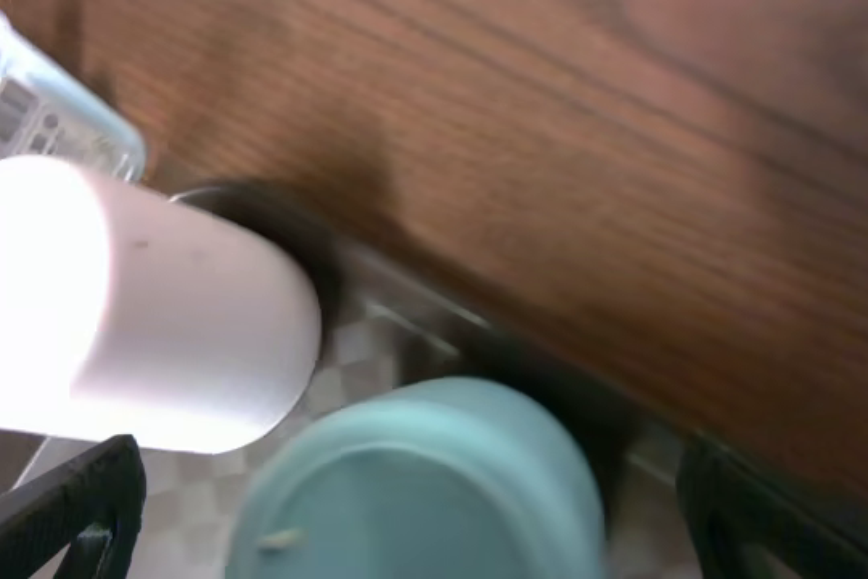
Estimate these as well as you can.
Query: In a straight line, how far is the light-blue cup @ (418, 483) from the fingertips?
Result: 1.9 cm.
